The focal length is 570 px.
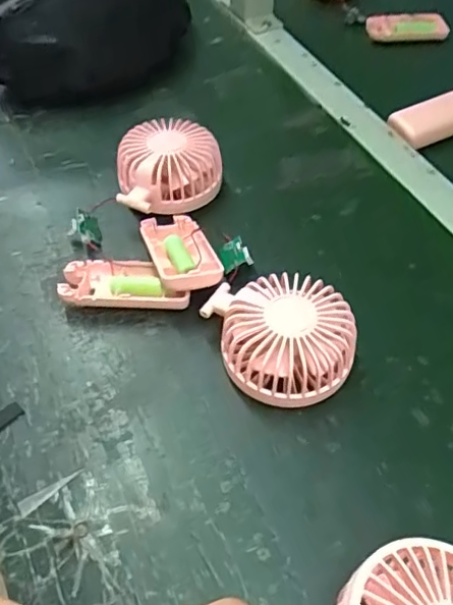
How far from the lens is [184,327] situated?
0.414 meters

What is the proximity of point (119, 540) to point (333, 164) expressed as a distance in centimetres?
37.8

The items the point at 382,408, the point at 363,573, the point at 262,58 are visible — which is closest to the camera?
the point at 363,573

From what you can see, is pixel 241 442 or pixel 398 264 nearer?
pixel 241 442

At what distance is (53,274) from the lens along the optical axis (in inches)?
17.60

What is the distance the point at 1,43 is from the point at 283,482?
489 mm

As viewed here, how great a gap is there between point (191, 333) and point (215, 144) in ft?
0.568

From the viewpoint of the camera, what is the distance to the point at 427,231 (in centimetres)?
47.4

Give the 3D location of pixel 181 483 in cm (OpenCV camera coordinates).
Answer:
(-2.7, 11.0, 34.4)

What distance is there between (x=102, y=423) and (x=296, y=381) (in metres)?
0.128

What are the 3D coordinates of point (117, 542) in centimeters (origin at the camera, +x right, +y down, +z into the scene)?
(-6.2, 13.6, 32.1)

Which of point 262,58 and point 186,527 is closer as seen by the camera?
point 186,527

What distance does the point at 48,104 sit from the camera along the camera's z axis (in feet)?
1.938

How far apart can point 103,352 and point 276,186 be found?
22.4cm

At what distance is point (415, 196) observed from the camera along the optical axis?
49.5 cm

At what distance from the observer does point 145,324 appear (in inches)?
16.38

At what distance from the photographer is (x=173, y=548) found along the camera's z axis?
320 millimetres

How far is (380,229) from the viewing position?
480 mm

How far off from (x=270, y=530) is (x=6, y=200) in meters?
0.350

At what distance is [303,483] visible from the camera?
343 millimetres

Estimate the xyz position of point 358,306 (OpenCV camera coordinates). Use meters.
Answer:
(0.100, 0.003, 0.432)

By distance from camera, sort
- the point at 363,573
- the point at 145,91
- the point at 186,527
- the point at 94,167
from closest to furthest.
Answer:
the point at 363,573, the point at 186,527, the point at 94,167, the point at 145,91

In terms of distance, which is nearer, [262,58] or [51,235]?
[51,235]
